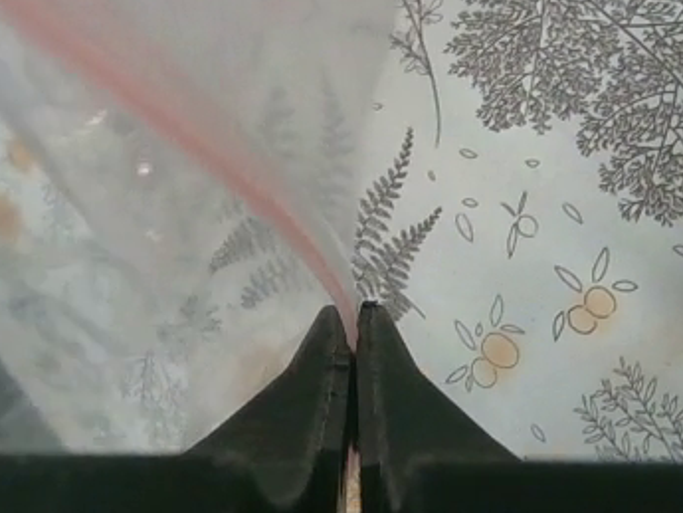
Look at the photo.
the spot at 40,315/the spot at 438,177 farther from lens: spot at 40,315
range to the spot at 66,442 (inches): 14.9
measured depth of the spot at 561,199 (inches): 9.1
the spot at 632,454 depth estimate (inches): 9.1
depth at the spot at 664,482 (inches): 1.3
